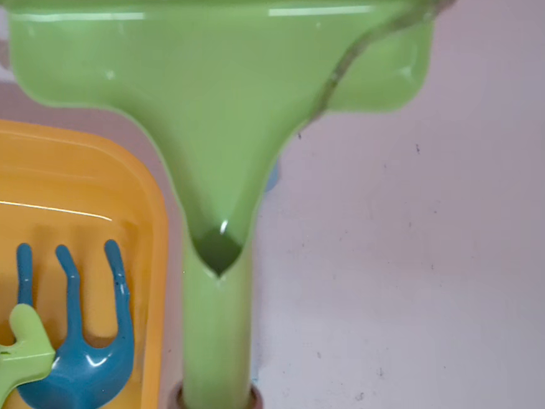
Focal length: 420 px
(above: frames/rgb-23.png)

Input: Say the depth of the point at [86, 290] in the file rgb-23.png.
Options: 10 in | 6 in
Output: 10 in
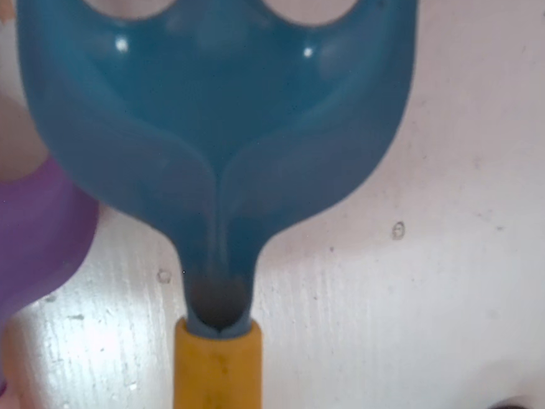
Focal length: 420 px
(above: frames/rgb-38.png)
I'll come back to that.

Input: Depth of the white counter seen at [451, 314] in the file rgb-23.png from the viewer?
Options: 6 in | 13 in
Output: 13 in
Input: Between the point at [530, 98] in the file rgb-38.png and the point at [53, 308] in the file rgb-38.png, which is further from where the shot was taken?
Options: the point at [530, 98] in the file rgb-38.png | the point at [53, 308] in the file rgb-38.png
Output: the point at [530, 98] in the file rgb-38.png
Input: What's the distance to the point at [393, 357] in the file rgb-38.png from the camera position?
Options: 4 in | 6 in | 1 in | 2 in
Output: 6 in
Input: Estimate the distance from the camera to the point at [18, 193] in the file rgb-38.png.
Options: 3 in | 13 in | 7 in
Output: 3 in
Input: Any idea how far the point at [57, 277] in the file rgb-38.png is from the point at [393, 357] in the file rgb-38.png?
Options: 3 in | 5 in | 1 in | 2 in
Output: 5 in
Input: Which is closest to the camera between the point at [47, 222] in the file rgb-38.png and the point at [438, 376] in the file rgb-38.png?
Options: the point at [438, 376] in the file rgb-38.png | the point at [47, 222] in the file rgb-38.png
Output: the point at [47, 222] in the file rgb-38.png
